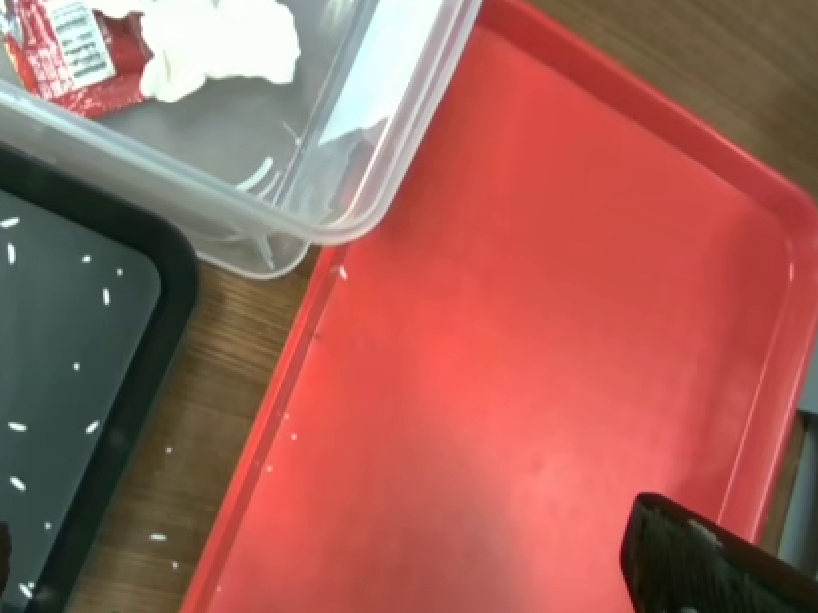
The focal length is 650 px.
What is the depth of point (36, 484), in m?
0.25
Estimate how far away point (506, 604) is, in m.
0.32
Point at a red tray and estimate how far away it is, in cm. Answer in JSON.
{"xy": [546, 355], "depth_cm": 33.0}
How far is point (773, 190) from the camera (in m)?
0.37
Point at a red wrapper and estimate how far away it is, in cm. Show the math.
Pixel: (82, 56)
Edges: (20, 27), (138, 27)
Span in pixels = 138 - 20 = 118 px
True span ≈ 4.2 cm
Depth = focal length · true span / span in pixels = 650 · 4.2 / 118 = 23.1 cm
